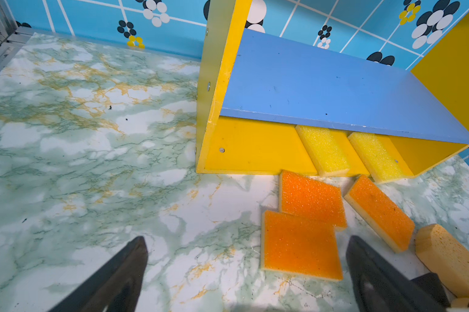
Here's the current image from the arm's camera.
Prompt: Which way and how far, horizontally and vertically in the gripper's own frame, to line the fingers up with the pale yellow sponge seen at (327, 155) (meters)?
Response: 0.170 m to the right; 0.137 m down

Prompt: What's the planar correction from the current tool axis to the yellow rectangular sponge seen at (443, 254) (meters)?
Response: 0.336 m to the right; 0.240 m down

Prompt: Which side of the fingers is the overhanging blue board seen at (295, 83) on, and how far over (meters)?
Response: 0.081 m to the right

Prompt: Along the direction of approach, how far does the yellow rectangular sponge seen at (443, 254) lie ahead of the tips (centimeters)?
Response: 15.6 cm

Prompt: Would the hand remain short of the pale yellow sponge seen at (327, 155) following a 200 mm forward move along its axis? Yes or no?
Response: Yes

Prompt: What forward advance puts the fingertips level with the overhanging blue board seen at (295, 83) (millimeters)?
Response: 251 mm

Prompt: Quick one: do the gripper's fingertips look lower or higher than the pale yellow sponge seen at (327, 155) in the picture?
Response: Lower

